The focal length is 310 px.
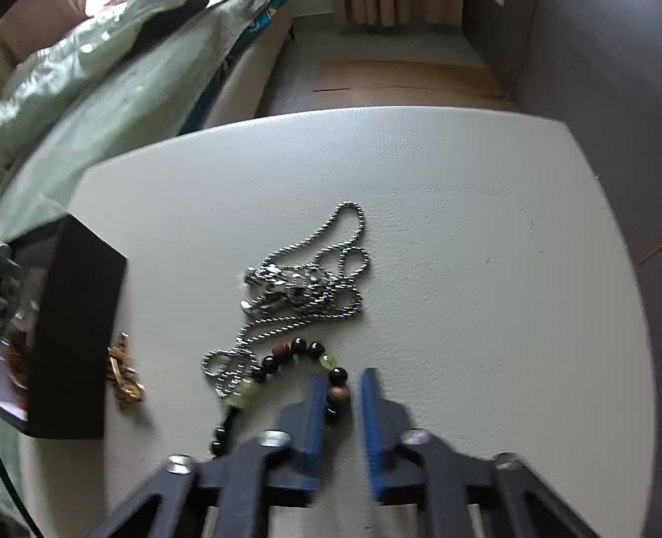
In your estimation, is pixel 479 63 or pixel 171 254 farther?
pixel 479 63

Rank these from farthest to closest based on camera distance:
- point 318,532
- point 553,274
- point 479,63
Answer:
point 479,63 → point 553,274 → point 318,532

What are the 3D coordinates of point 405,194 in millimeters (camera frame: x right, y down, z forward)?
(38, -39, 153)

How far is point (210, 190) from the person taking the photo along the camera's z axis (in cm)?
17.4

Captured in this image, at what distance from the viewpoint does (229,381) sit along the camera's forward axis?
12.4 cm

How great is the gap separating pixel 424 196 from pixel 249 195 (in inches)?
3.74

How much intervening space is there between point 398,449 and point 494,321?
7.7cm

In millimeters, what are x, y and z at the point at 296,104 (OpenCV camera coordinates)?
(-113, -533, 885)

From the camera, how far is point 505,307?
12.0cm

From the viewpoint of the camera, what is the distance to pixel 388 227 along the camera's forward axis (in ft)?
0.478

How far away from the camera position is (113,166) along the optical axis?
8.36 inches

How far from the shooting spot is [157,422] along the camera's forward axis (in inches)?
4.68

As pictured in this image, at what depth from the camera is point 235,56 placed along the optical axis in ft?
1.926

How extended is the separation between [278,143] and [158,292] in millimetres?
115

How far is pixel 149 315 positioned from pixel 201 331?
3.8 centimetres

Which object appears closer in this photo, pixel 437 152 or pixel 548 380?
pixel 548 380

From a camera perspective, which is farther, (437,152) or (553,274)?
(437,152)

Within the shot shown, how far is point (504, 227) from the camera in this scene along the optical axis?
5.38 inches

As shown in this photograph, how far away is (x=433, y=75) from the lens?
0.888m

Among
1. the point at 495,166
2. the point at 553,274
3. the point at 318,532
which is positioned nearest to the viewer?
the point at 318,532

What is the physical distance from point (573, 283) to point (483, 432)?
87mm

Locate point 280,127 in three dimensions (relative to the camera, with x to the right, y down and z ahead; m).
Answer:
(-0.034, -0.096, 0.191)

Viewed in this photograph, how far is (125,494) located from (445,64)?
134.3 centimetres
